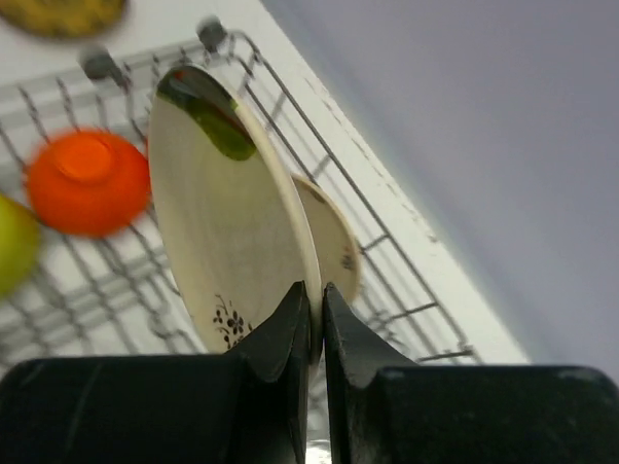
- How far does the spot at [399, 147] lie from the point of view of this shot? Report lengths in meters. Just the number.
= 0.57
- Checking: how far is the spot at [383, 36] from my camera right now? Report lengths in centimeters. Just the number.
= 50
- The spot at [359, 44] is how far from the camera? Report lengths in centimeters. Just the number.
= 54
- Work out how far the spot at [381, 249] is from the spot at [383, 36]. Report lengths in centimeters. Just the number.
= 27
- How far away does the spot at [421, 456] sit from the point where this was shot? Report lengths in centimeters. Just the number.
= 3
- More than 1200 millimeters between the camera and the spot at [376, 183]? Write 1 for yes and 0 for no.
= 0
